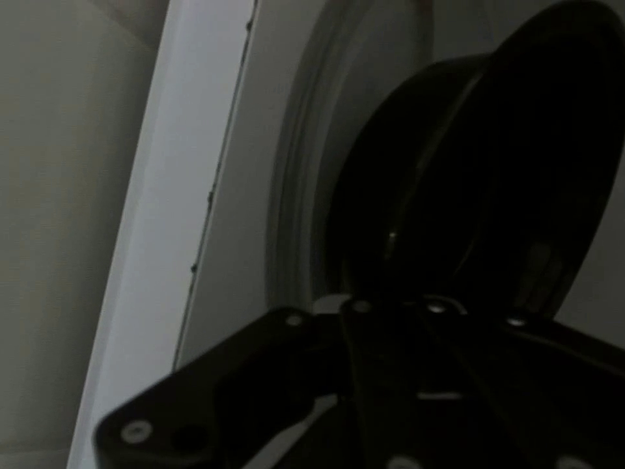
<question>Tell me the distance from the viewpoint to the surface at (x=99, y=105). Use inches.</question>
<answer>Approx. 6.5 in.</answer>
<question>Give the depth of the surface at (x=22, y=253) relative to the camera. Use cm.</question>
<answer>Approx. 15.2 cm.</answer>
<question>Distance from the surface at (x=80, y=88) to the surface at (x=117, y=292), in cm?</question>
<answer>Approx. 7.0 cm.</answer>
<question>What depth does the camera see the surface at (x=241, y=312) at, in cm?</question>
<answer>Approx. 16.5 cm.</answer>
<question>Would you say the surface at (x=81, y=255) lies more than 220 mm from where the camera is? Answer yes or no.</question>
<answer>No.</answer>
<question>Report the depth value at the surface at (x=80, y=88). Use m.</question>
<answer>Approx. 0.158 m.</answer>
